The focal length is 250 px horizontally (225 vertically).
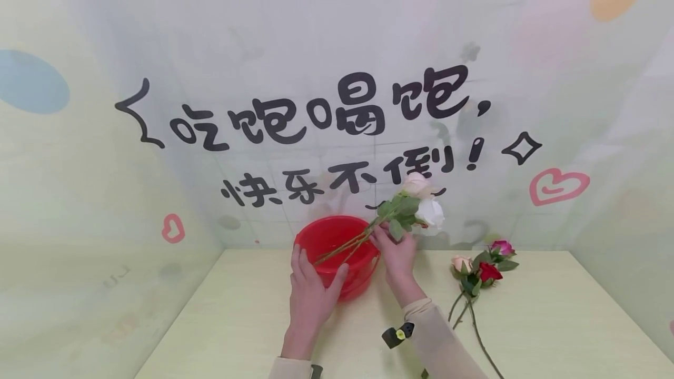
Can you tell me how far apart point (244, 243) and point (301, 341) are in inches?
17.84

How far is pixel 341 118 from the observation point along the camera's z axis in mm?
498

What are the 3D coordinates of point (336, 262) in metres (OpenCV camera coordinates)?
(-0.023, 0.189, 0.579)

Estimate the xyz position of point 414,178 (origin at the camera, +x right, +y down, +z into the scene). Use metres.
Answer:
(0.138, -0.021, 0.510)

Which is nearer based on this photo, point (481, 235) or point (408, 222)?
point (408, 222)

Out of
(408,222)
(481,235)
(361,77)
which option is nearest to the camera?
(361,77)

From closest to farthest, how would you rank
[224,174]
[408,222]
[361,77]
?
1. [361,77]
2. [408,222]
3. [224,174]

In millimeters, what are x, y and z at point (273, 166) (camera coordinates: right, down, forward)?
(-166, -53, 579)

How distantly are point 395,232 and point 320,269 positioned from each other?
199 millimetres

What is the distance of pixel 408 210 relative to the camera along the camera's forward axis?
503mm

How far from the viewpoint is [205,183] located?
24.98 inches

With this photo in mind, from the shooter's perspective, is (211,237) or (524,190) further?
(211,237)

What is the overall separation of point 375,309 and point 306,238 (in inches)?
9.60

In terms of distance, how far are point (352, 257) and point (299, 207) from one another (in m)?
0.199

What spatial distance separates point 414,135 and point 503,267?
44.2 cm

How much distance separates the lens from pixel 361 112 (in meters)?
0.494

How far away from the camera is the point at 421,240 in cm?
70.7

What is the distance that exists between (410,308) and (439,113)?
398 millimetres

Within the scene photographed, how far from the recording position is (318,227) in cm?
59.8

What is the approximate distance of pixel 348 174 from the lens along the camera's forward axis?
0.592m

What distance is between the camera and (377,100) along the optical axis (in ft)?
1.578

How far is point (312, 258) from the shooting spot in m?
0.595

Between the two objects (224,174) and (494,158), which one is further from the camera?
(224,174)
